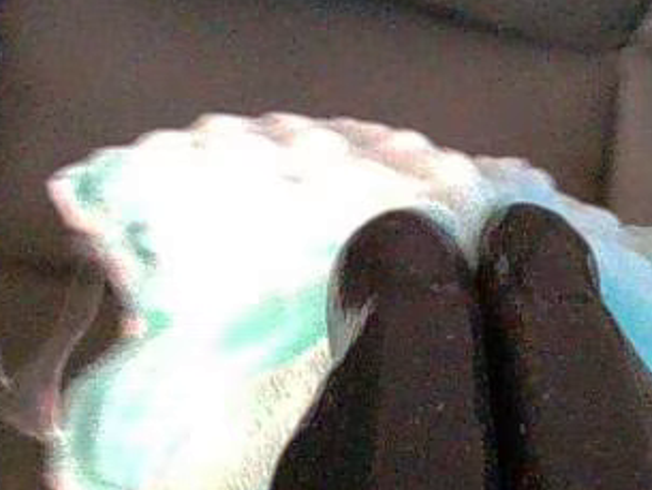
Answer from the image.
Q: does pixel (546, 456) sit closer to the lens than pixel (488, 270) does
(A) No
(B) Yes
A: (B) Yes
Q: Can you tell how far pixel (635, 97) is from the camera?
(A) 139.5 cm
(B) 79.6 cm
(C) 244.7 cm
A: (B) 79.6 cm
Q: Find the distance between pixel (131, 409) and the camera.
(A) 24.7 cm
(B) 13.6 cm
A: (B) 13.6 cm
